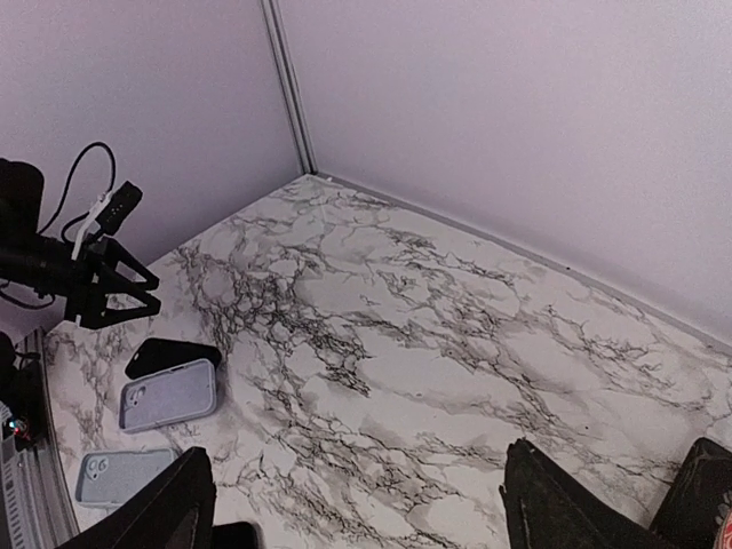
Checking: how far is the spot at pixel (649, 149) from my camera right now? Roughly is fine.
about 361mm

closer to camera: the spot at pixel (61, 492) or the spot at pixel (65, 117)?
the spot at pixel (61, 492)

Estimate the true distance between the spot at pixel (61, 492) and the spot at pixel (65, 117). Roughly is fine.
about 629mm

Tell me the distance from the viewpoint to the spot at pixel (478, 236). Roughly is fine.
about 617mm

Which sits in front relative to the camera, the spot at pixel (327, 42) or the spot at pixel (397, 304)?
the spot at pixel (397, 304)

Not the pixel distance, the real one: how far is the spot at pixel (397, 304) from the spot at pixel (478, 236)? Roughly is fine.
about 195mm

